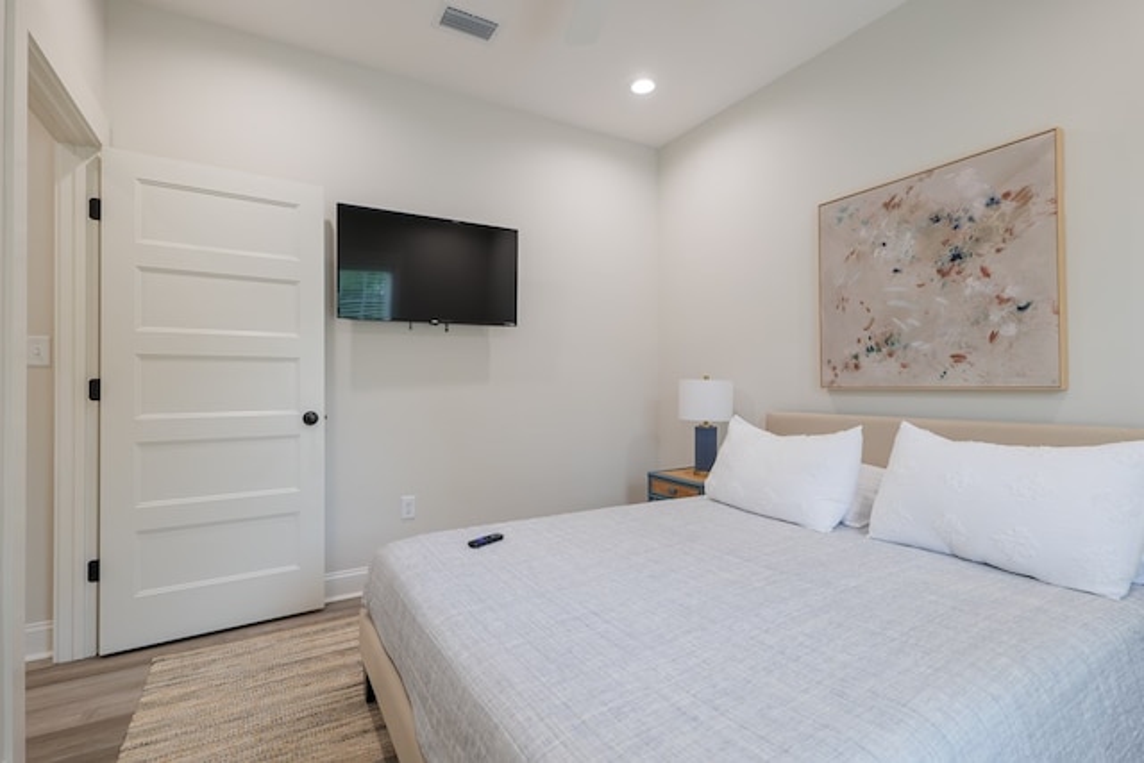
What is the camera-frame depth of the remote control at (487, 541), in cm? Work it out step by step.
Edges: (467, 546), (503, 534)
Real size across the view ≈ 12.9 cm
Apparent size = √((503 − 467)² + (546 − 534)²) = 38 px
Focal length ≈ 530 px
Distance = focal length × real size ÷ apparent size = 530 × 12.9 ÷ 38 = 179.9 cm
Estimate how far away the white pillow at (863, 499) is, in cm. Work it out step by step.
Edges: (874, 465), (853, 527)
Real size across the view ≈ 25.9 cm
Apparent size = √((874 − 853)² + (527 − 465)²) = 65 px
Distance = focal length × real size ÷ apparent size = 530 × 25.9 ÷ 65 = 211.2 cm
